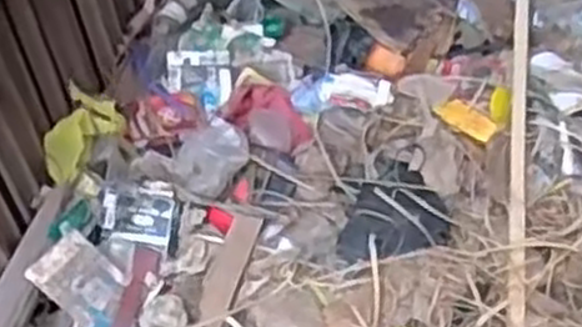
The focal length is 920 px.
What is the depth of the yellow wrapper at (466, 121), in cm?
111.1
